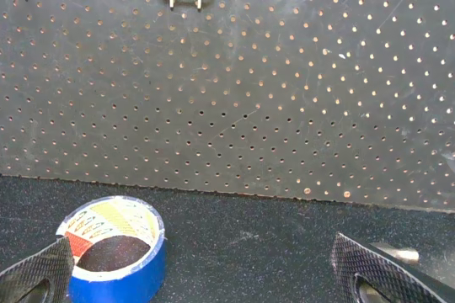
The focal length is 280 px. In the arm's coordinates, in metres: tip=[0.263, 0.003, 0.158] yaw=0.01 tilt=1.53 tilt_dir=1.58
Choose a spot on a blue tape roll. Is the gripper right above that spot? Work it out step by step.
Blue tape roll: pixel (128, 285)
Spot straight below the gripper: below the picture
Offset right in the picture ≈ -0.048 m
Offset up in the picture ≈ 0.056 m
Picture right, in the arm's axes = (cos(yaw), sin(yaw)) = (cos(0.01), sin(0.01)) = (1.000, 0.010)
Picture up, in the arm's axes = (-sin(yaw), cos(yaw)) = (-0.010, 1.000)
Move = offset right × picture right + offset up × picture up = -0.048 × (1.000, 0.010) + 0.056 × (-0.010, 1.000) = (-0.049, 0.056) m
New position = tip + move = (0.263, 0.003) + (-0.049, 0.056) = (0.214, 0.059) m
Distance to move = √((-0.049)² + 0.056²) = 0.074 m
Lined up (within 0.02 m)? 0.074 ≥ 0.02, so no
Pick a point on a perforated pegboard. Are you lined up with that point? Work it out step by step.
Perforated pegboard: pixel (285, 98)
Spot straight below the gripper: below the picture
Offset right in the picture ≈ 0.091 m
Offset up in the picture ≈ 0.231 m
Picture right, in the arm's axes = (cos(yaw), sin(yaw)) = (cos(0.01), sin(0.01)) = (1.000, 0.010)
Picture up, in the arm's axes = (-sin(yaw), cos(yaw)) = (-0.010, 1.000)
Move = offset right × picture right + offset up × picture up = 0.091 × (1.000, 0.010) + 0.231 × (-0.010, 1.000) = (0.089, 0.232) m
New position = tip + move = (0.263, 0.003) + (0.089, 0.232) = (0.352, 0.235) m
Distance to move = √(0.089² + 0.232²) = 0.248 m
Lined up (within 0.02 m)? 0.248 ≥ 0.02, so no
